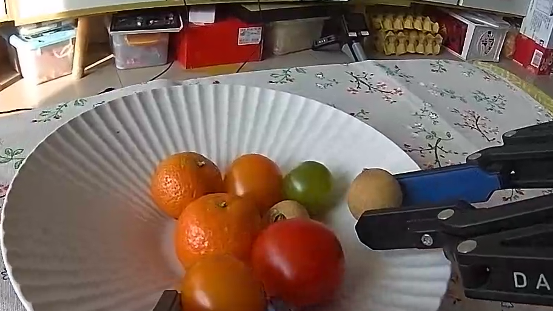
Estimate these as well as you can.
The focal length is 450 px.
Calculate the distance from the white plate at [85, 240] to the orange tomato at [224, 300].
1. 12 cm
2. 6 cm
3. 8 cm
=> 3.
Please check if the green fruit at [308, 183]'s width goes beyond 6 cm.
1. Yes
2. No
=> 2.
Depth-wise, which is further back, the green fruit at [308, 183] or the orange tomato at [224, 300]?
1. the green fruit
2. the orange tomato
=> 1.
